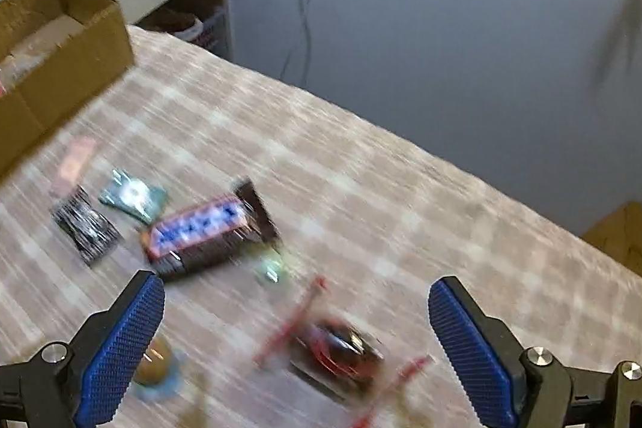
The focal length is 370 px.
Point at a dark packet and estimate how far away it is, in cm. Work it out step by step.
Pixel: (194, 239)
Edge pixels: (149, 261), (265, 209)
Apparent span = √((265 - 149)² + (261 - 209)²) = 127 px
Physical span ≈ 7.0 cm
Depth = focal length × physical span / apparent span = 370 × 7.0 / 127 = 20.4 cm
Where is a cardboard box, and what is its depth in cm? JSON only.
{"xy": [95, 68], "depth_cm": 25.4}
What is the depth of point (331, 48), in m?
0.72
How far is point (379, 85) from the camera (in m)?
0.72
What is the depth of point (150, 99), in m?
0.27
